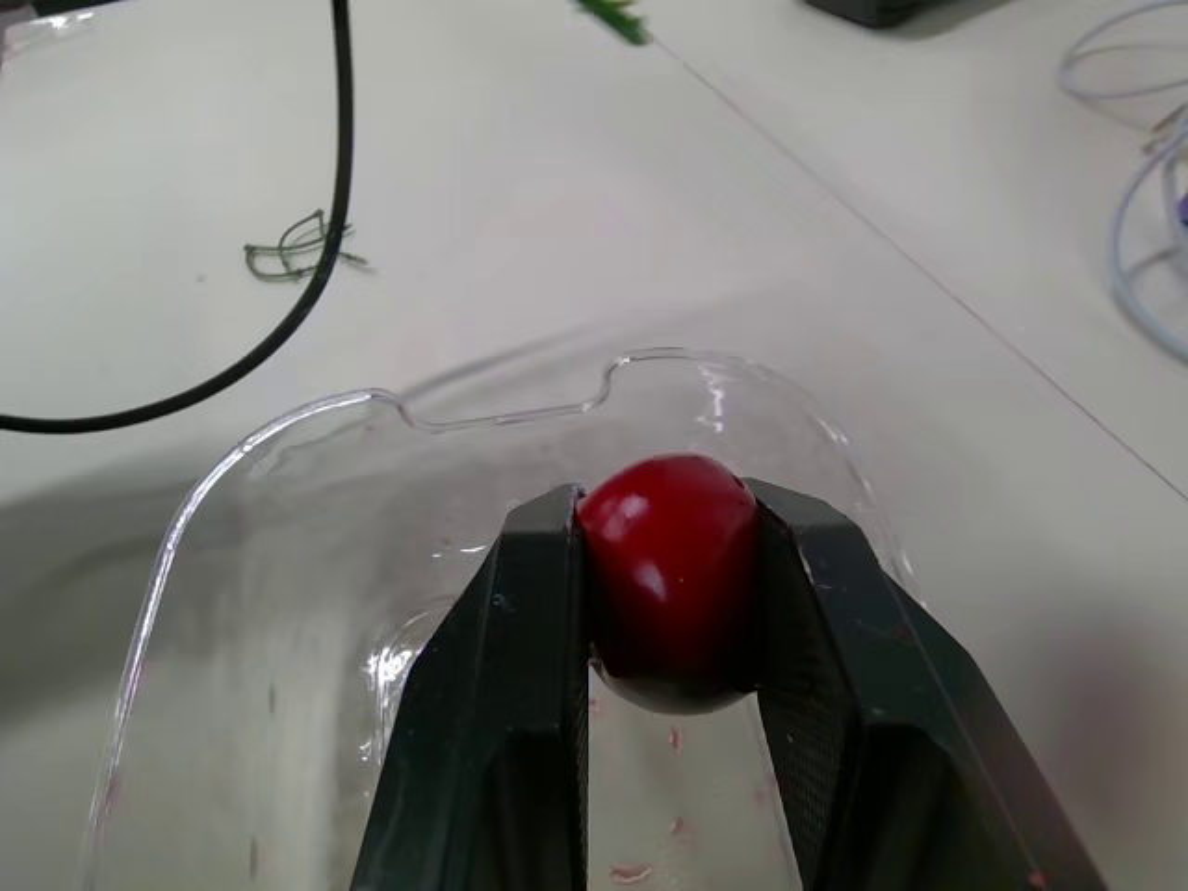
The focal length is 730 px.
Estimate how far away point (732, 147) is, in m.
0.369
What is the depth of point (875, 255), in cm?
31.1
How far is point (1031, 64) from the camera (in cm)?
39.4
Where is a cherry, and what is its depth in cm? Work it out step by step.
Location: (669, 578)
Edges: (669, 455), (669, 711)
Span in pixels = 711 - 455 = 256 px
True span ~ 3.0 cm
Distance from the camera = focal length * true span / span in pixels = 730 * 3.0 / 256 = 8.6 cm
